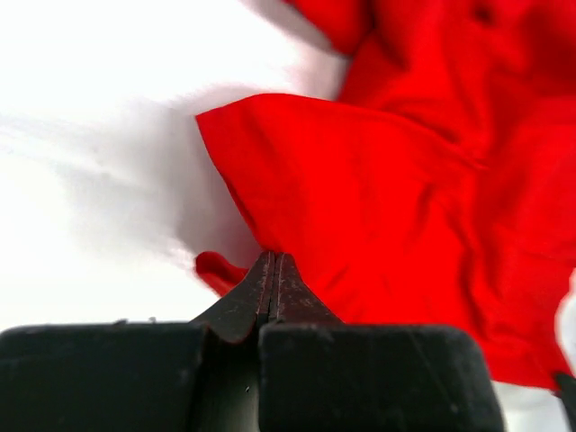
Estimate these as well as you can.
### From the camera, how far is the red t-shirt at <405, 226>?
Somewhere near 10.5 inches.

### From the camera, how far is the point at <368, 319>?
Somewhere near 11.0 inches.

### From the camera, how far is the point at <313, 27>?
Somewhere near 7.8 inches.

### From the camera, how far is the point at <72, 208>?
Somewhere near 6.9 inches.

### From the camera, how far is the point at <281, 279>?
Somewhere near 4.3 inches.

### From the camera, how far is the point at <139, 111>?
Somewhere near 6.9 inches.

